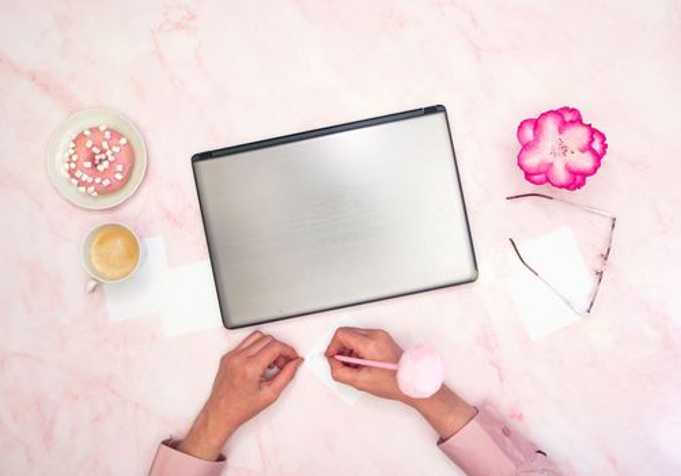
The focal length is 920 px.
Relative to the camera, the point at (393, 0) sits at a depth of 51.8 in.
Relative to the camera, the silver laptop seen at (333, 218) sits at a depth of 49.6 in.
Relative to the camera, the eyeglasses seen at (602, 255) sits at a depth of 51.3 in.
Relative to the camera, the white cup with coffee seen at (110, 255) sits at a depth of 50.0 in.
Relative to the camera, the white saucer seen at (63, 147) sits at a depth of 51.1 in.
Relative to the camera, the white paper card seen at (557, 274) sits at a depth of 51.1 in.
